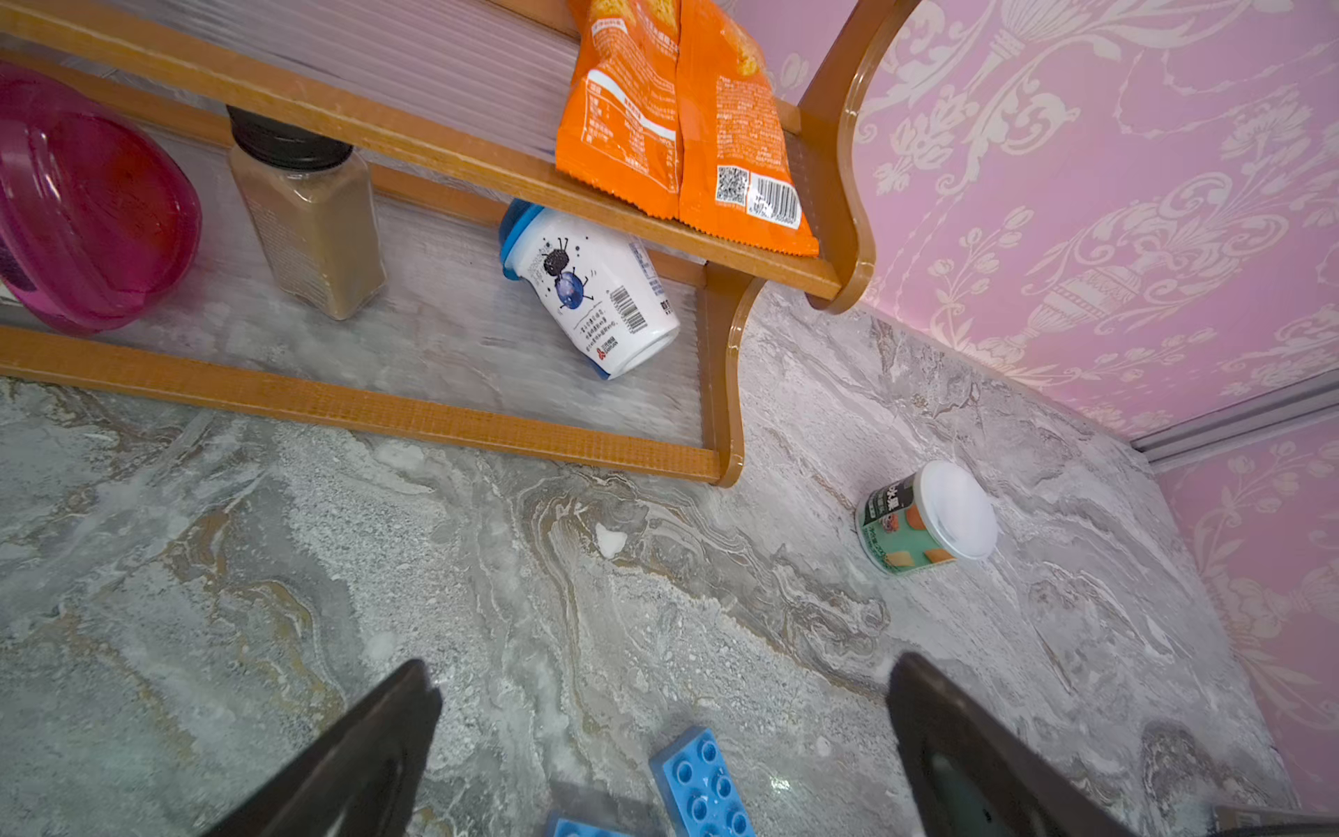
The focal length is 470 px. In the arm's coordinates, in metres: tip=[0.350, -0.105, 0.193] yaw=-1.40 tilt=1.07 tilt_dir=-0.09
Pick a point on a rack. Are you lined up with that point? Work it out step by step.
Rack: pixel (123, 42)
Where the gripper would land if lowered vertically: (512, 699)
Offset right in the image ≈ -0.166 m
Offset up in the image ≈ 0.159 m
Image right, in the arm's axes = (cos(yaw), sin(yaw)) = (cos(-1.40), sin(-1.40)) = (0.170, -0.985)
Image up, in the arm's axes = (-sin(yaw), cos(yaw)) = (0.985, 0.170)
Move = offset right × image right + offset up × image up = -0.166 × (0.170, -0.985) + 0.159 × (0.985, 0.170) = (0.128, 0.191) m
New position = tip + move = (0.350, -0.105) + (0.128, 0.191) = (0.478, 0.086) m
Distance to move = √(0.128² + 0.191²) = 0.230 m
Lined up (within 0.02 m)? 0.230 ≥ 0.02, so no
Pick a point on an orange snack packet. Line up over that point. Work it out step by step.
Orange snack packet: pixel (621, 149)
Where the gripper would land if lowered vertically: (512, 699)
Offset right in the image ≈ -0.015 m, after correcting for the viewing angle (in raw pixels, the point is right of the landing spot)
Offset up in the image ≈ 0.171 m
Image right, in the arm's axes = (cos(yaw), sin(yaw)) = (cos(-1.40), sin(-1.40)) = (0.170, -0.985)
Image up, in the arm's axes = (-sin(yaw), cos(yaw)) = (0.985, 0.170)
Move = offset right × image right + offset up × image up = -0.015 × (0.170, -0.985) + 0.171 × (0.985, 0.170) = (0.166, 0.044) m
New position = tip + move = (0.350, -0.105) + (0.166, 0.044) = (0.516, -0.061) m
Distance to move = √(0.166² + 0.044²) = 0.172 m
Lined up before moving (within 0.02 m)? 0.172 ≥ 0.02, so no
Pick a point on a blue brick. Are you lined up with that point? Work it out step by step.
Blue brick: pixel (699, 792)
Where the gripper would land if lowered vertically: (512, 699)
Offset right in the image ≈ 0.094 m
Offset up in the image ≈ -0.038 m
Image right, in the arm's axes = (cos(yaw), sin(yaw)) = (cos(-1.40), sin(-1.40)) = (0.170, -0.985)
Image up, in the arm's axes = (-sin(yaw), cos(yaw)) = (0.985, 0.170)
Move = offset right × image right + offset up × image up = 0.094 × (0.170, -0.985) + (-0.038) × (0.985, 0.170) = (-0.021, -0.099) m
New position = tip + move = (0.350, -0.105) + (-0.021, -0.099) = (0.329, -0.204) m
Distance to move = √((-0.021)² + (-0.099)²) = 0.101 m
Lined up (within 0.02 m)? 0.101 ≥ 0.02, so no
